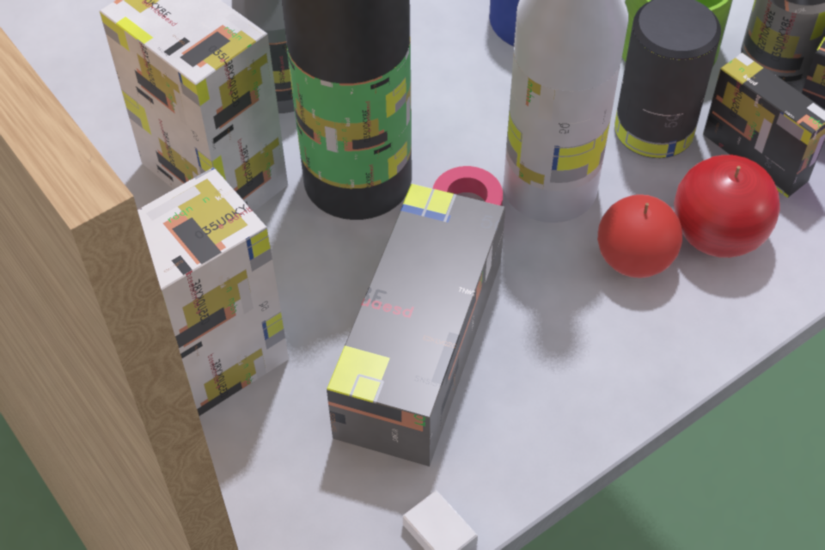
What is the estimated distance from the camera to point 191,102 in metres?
0.894

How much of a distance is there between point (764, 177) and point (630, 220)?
0.106 meters

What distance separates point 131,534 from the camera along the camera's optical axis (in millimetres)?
825

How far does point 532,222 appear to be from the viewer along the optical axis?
1012 millimetres

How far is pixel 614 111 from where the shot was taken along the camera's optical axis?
1078 millimetres

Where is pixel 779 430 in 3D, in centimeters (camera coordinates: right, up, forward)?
(55.2, -23.5, 193.6)

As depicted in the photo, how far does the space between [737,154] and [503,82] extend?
0.674ft

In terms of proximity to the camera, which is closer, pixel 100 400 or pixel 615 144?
pixel 100 400

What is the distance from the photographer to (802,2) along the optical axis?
101.6cm

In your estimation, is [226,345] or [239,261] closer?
[239,261]

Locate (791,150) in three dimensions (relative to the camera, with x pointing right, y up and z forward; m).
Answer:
(0.291, 0.095, 0.987)

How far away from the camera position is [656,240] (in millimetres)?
938

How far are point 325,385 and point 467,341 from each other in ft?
0.354

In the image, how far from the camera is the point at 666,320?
95.8cm

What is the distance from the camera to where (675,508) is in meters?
1.865

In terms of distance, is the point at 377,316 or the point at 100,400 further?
the point at 377,316

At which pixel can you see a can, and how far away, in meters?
[666, 76], 0.967 meters

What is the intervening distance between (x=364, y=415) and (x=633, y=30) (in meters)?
0.358
